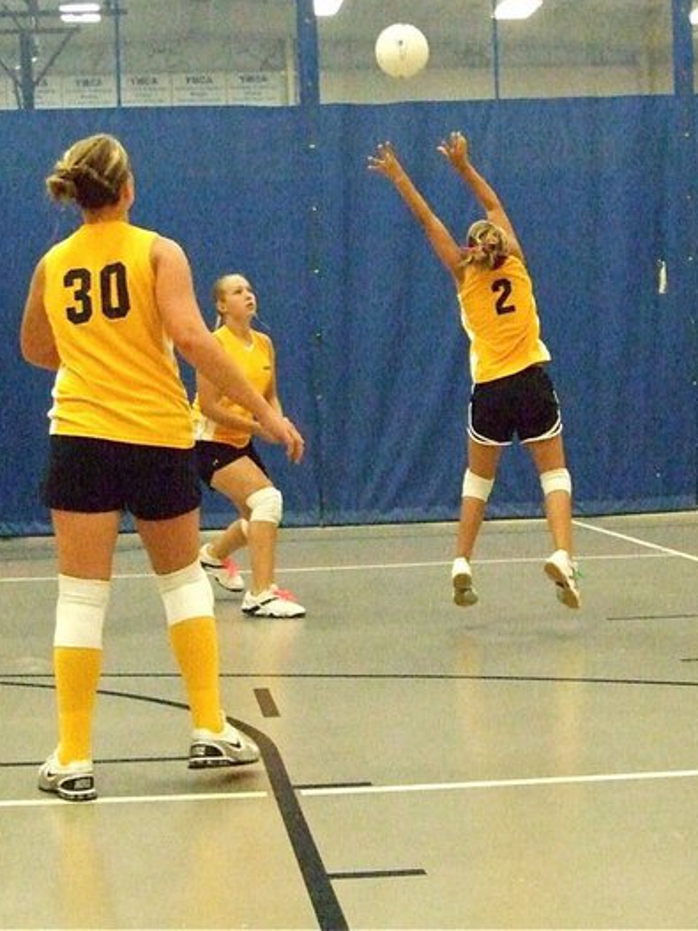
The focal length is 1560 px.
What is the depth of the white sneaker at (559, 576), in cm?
644.9
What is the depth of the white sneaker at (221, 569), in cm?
782.4
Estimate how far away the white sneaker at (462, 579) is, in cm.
673.0
